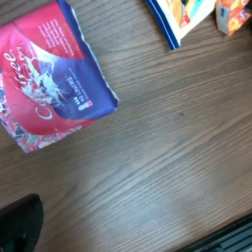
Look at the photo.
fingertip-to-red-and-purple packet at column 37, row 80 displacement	left 12.4 centimeters, up 1.2 centimeters, forward 16.2 centimeters
